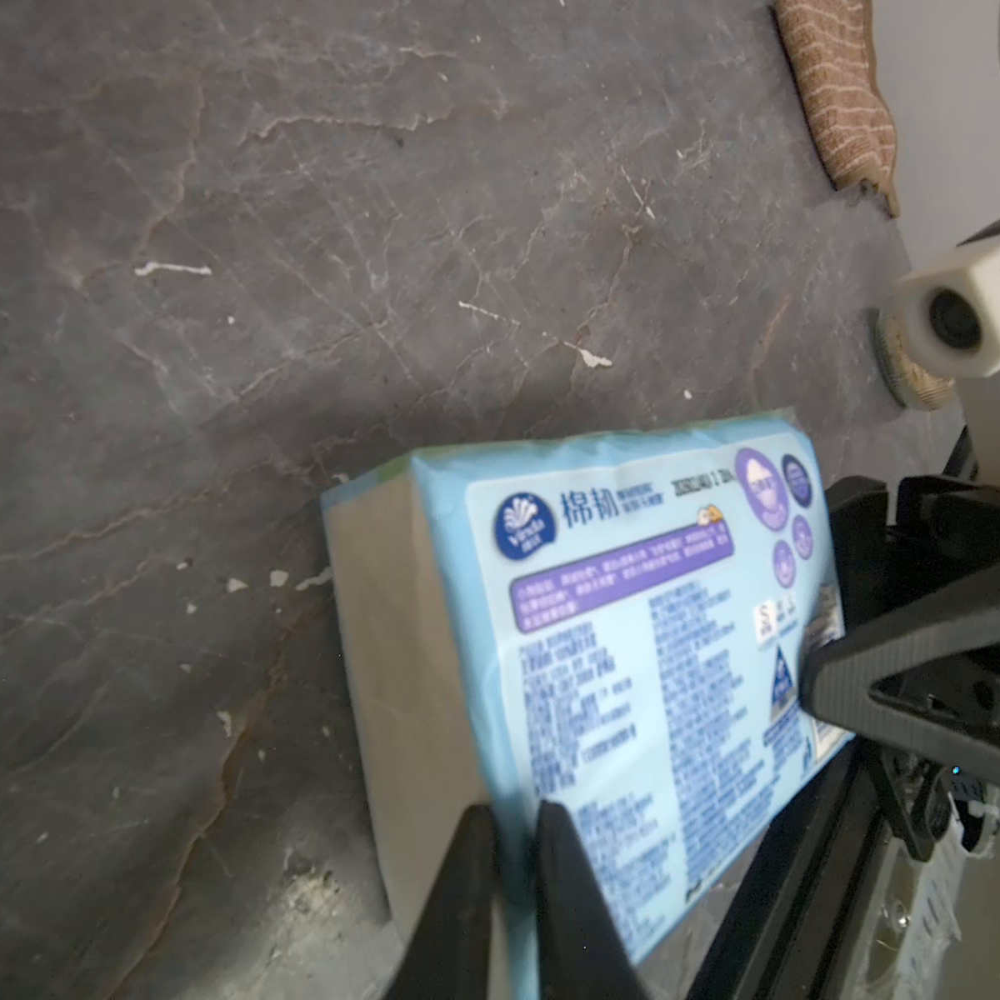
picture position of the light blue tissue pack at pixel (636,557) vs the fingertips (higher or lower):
higher
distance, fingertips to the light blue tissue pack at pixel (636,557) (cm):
5.1
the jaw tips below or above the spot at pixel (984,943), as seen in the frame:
above
